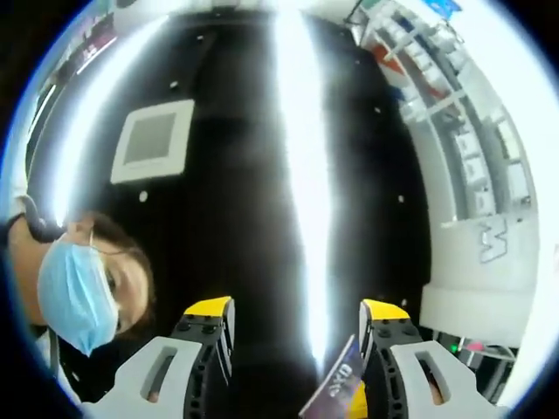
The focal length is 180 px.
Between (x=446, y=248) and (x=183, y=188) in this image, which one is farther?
(x=446, y=248)

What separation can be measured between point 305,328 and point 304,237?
99.7 centimetres

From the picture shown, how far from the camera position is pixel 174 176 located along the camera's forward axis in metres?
1.497

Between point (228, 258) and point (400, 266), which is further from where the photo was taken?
point (400, 266)

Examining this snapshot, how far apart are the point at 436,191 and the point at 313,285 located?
2.543 meters

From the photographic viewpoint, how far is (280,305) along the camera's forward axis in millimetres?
1701

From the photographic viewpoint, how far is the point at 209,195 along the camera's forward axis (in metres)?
1.610

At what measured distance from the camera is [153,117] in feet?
4.657

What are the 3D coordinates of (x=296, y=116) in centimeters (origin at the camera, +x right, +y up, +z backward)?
(4.6, 119.8, -196.3)

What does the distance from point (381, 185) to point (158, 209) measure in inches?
105.60

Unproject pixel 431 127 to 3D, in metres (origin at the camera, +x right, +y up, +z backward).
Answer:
(1.859, 1.212, -1.758)

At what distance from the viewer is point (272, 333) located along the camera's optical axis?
1.636 metres

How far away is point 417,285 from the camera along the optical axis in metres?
2.381

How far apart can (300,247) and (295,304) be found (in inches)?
23.26

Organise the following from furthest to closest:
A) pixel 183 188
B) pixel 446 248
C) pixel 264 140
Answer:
pixel 446 248 > pixel 264 140 > pixel 183 188

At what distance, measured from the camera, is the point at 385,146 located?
248.7 centimetres

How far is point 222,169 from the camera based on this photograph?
1.681 metres

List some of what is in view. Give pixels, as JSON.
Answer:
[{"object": "dark purple sheet", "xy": [336, 383]}, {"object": "blue mask", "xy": [82, 292]}]
